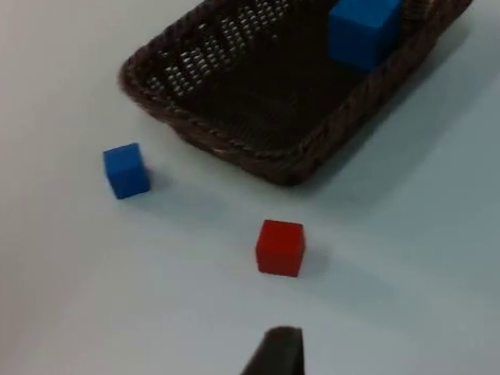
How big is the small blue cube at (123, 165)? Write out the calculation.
Physical size ≈ 4.0 cm
Endpoints: (118, 147), (132, 194)
Apparent size = √((132 - 118)² + (194 - 147)²) = 49 px
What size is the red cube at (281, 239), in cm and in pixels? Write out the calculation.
Physical size ≈ 3.7 cm
Endpoints: (276, 273), (284, 222)
Apparent size = √((284 - 276)² + (273 - 222)²) = 52 px
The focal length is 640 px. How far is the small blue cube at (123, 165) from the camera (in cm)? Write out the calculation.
Distance = focal length × physical size / apparent size = 640 × 4.0 / 49 = 52.2 cm
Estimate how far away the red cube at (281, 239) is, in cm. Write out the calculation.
Distance = focal length × physical size / apparent size = 640 × 3.7 / 52 = 45.5 cm
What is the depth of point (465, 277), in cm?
46.1
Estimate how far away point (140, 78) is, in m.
0.526
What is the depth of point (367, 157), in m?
0.544
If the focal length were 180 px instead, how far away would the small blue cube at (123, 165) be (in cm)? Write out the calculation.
Distance = focal length × physical size / apparent size = 180 × 4.0 / 49 = 14.7 cm
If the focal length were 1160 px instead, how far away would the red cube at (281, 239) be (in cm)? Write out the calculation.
Distance = focal length × physical size / apparent size = 1160 × 3.7 / 52 = 82.5 cm
